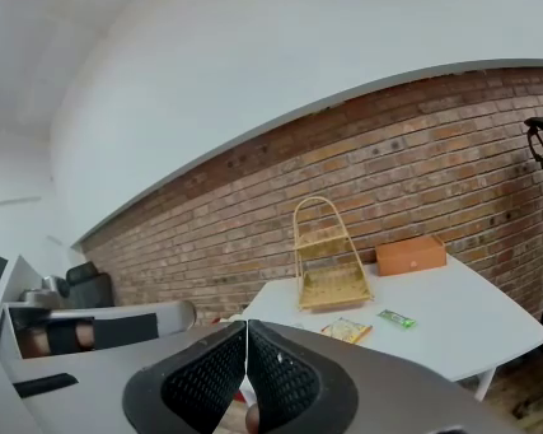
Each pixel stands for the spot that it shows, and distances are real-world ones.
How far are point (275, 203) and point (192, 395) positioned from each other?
850 mm

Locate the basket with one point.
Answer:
(327, 262)

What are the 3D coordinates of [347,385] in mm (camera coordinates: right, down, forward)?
(27, 55, 49)

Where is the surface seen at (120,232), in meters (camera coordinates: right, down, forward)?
(-1.269, 0.115, 1.327)

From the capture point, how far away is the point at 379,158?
73.4 centimetres

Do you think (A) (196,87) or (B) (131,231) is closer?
(A) (196,87)

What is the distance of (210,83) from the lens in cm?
75.6

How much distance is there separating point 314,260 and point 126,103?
1.444 metres

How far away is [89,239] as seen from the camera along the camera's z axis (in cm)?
157.7

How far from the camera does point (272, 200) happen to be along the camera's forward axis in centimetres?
89.4

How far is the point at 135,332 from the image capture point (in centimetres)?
8.5

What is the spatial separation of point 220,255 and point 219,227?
158 millimetres

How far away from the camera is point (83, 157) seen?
117.1 centimetres

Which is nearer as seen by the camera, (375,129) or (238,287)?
(375,129)

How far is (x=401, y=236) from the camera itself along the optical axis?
0.739 m

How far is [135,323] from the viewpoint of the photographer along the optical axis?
0.087 m

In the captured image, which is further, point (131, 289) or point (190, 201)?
point (131, 289)

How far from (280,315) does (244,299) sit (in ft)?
1.527
